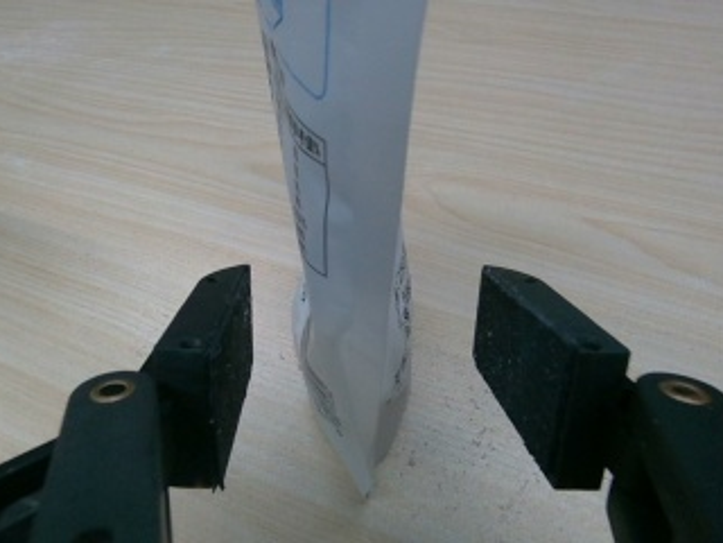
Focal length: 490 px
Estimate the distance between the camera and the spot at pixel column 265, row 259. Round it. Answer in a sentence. It's 0.21 meters away.
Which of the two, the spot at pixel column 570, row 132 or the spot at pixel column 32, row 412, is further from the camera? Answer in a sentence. I think the spot at pixel column 570, row 132.
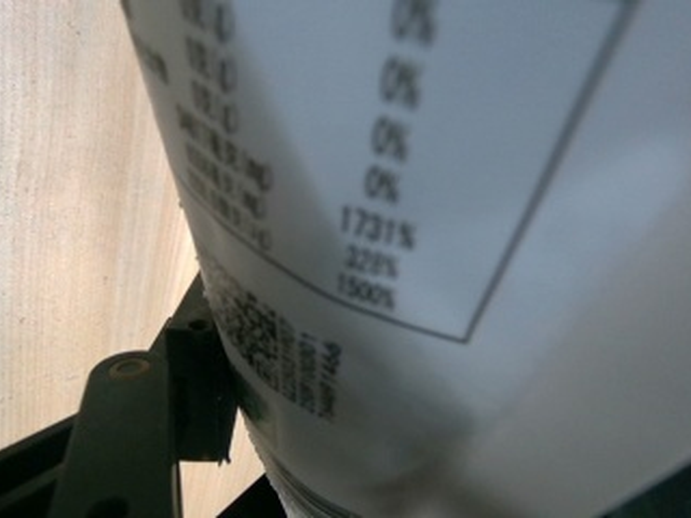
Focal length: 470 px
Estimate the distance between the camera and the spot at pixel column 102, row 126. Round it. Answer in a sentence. It's 0.17 meters away.
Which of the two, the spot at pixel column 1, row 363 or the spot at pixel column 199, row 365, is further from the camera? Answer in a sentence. I think the spot at pixel column 1, row 363.
